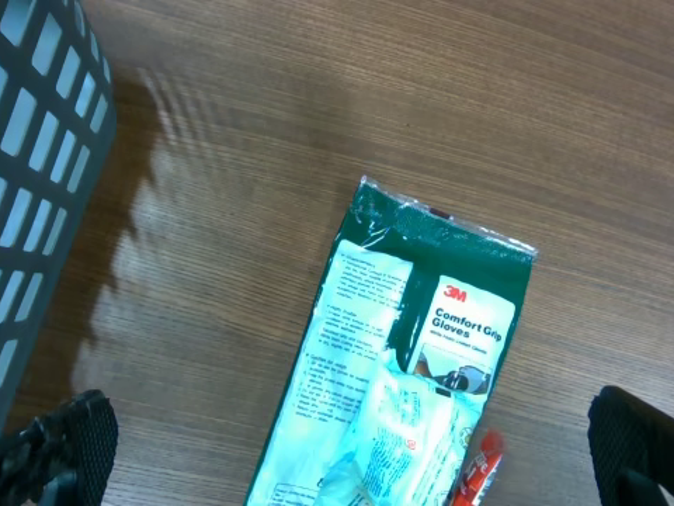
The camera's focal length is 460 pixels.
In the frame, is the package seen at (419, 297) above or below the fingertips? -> In the frame, the package seen at (419, 297) is above the fingertips.
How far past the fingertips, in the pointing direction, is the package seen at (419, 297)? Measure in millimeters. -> 186 mm forward.
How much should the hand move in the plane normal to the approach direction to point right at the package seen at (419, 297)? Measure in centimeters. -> Go 4.3 cm right and 8.5 cm down.
